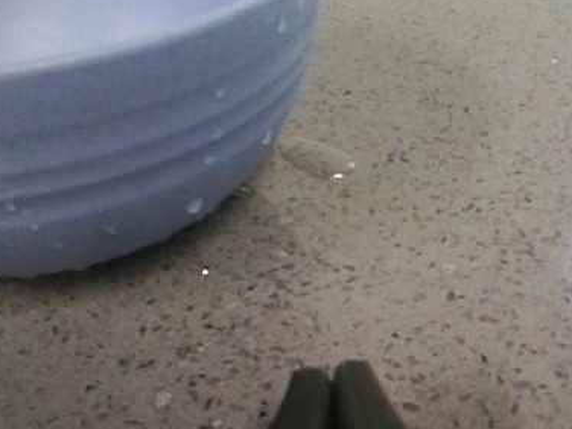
### What distance separates the point at column 288, row 371 from the camera? Answer in cm. Number only.
16.4

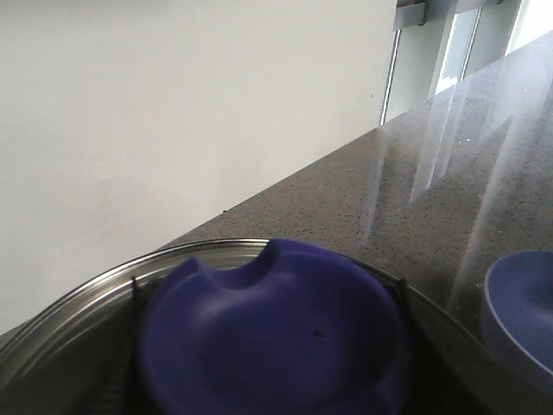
### What distance separates the point at column 117, row 304 from the camera? Answer in cm. Number only.
17.8

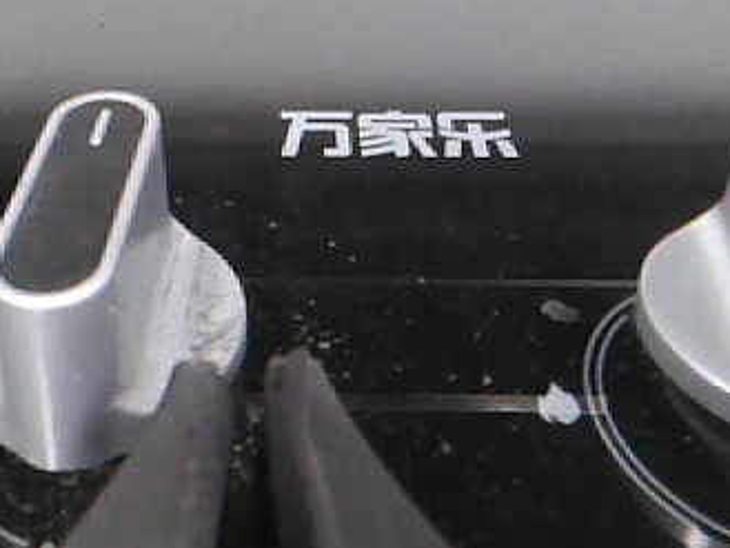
### What distance separates the point at column 400, row 320 from the camera? Answer in cm. Number only.
18.8

